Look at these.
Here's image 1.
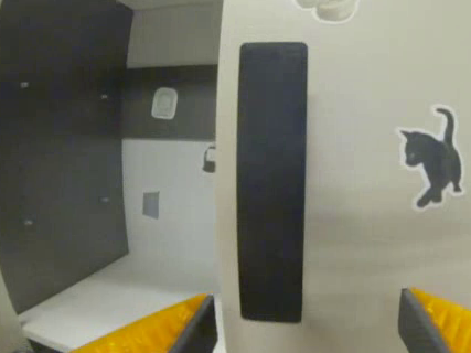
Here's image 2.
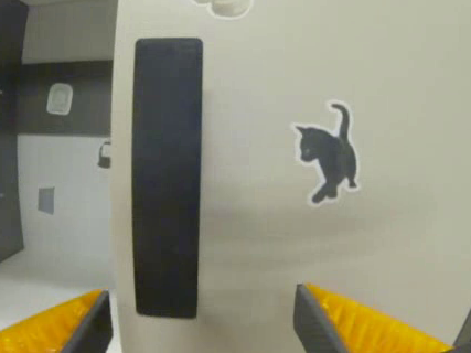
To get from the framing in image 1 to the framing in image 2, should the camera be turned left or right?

Right

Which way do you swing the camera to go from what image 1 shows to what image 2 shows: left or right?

Right

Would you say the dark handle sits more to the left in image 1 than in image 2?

No

